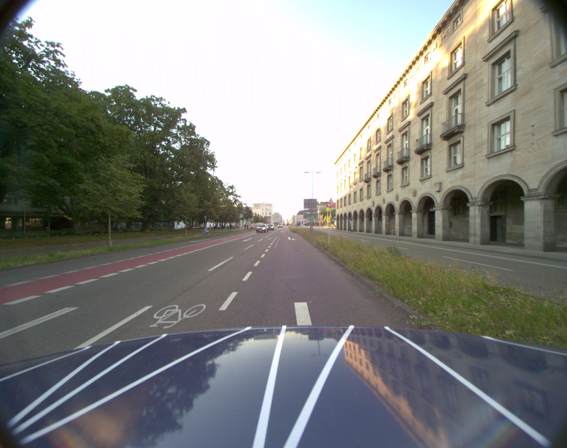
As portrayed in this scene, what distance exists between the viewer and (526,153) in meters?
12.2

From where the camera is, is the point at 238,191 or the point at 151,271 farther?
the point at 238,191

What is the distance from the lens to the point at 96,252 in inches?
490

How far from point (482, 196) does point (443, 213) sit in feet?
12.9

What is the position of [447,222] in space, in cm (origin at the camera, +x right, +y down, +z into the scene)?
(1524, -36, 1868)

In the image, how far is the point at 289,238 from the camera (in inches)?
864

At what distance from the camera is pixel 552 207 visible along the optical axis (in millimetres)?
11382

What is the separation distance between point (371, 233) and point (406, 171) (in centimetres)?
1294

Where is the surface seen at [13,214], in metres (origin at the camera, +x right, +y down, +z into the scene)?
(-50.97, -2.23, 37.44)

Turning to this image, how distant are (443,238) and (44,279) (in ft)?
85.3

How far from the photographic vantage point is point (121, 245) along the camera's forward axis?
646 inches

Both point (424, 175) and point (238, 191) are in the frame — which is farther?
point (238, 191)

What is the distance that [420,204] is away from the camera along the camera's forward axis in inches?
872

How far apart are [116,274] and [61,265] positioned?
508cm

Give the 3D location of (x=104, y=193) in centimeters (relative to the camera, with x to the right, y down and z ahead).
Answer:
(-1227, -223, 1357)

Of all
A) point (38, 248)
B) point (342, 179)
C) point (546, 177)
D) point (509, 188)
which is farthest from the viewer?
point (342, 179)

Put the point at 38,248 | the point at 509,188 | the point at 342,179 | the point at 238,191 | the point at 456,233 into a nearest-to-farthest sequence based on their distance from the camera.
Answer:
1. the point at 38,248
2. the point at 509,188
3. the point at 456,233
4. the point at 342,179
5. the point at 238,191

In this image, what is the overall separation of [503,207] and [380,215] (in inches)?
657

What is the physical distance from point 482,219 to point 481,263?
8.84 metres

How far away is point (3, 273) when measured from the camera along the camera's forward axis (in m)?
7.65

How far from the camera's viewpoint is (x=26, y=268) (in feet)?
27.5

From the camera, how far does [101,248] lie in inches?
576

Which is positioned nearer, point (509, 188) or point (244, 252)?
point (244, 252)
